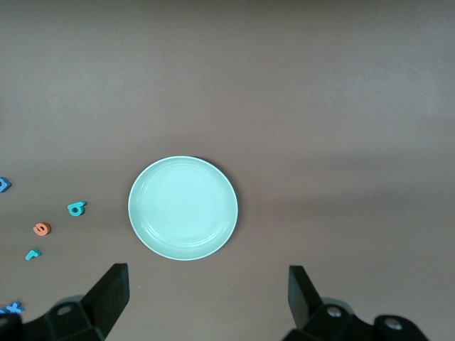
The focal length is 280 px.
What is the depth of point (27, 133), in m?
0.499
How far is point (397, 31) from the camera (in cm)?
45.8
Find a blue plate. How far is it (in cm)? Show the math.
Location: (182, 202)
Edge pixels: (129, 208), (237, 208)
Apparent span = 237 - 129 = 108 px
True span ≈ 19.7 cm
Depth = focal length * true span / apparent span = 280 * 19.7 / 108 = 51.1 cm
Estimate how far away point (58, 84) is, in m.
0.481
